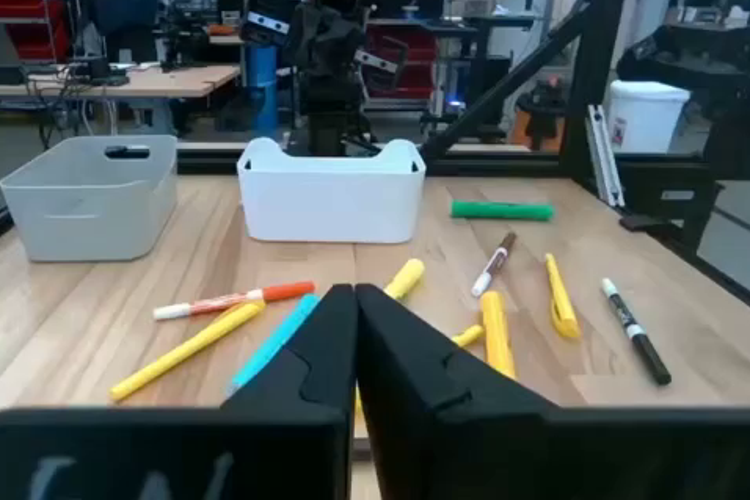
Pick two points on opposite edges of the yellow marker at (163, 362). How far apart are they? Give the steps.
True size ≈ 13.5 cm
Endpoints: (110, 396), (260, 301)
Size in the image = √((260 − 110)² + (396 − 301)²) = 178 px
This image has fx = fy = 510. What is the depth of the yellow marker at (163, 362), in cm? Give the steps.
Depth = focal length × true size ÷ size in the image = 510 × 13.5 ÷ 178 = 38.7 cm
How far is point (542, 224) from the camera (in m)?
0.59
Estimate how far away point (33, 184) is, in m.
0.53
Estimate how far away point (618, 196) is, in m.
0.66
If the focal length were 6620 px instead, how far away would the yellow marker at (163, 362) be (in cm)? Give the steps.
Depth = focal length × true size ÷ size in the image = 6620 × 13.5 ÷ 178 = 502.1 cm
